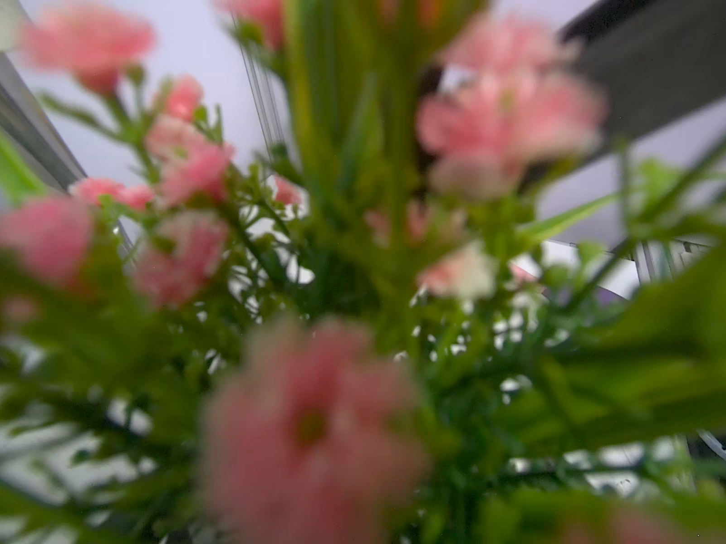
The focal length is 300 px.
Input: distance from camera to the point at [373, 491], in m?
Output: 0.060
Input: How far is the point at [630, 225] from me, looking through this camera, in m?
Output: 0.080
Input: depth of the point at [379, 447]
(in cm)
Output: 6.3
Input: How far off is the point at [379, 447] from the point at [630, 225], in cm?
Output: 8.4
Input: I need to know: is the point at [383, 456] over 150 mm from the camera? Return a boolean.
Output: false
